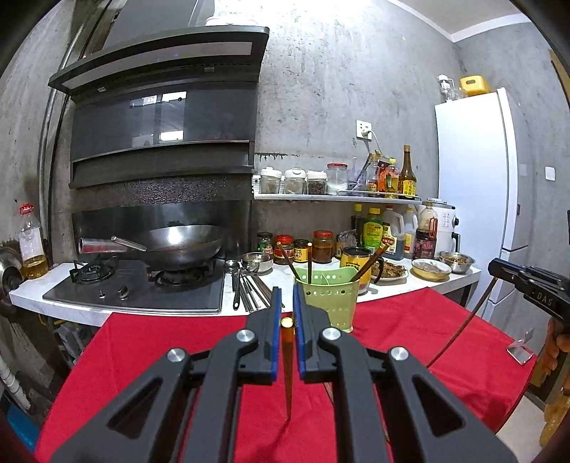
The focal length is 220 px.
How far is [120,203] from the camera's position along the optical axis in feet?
2.48

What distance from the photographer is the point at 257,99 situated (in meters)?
0.74

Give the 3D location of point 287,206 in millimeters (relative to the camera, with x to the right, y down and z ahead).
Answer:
(12, -145, 927)

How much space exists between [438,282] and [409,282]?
13.3 centimetres

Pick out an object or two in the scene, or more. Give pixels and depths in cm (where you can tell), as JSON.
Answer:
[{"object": "red cloth", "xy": [150, 355], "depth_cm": 32.7}, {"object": "chopstick", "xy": [287, 360]}]

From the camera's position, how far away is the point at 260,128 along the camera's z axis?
0.83 m

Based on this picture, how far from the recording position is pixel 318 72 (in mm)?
802

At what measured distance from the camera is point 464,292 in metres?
0.83

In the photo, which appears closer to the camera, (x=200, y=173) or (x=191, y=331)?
(x=191, y=331)

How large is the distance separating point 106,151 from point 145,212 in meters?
0.34

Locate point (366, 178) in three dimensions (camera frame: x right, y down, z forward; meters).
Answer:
(0.356, -0.269, 0.882)

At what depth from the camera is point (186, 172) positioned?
0.78 meters

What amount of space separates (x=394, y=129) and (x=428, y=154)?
29.0 centimetres

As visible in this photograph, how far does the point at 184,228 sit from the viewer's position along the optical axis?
799 mm

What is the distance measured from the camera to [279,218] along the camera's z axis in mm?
932

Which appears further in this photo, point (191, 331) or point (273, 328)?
point (191, 331)

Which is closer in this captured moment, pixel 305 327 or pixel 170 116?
pixel 305 327

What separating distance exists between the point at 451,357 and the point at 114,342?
2.371 ft
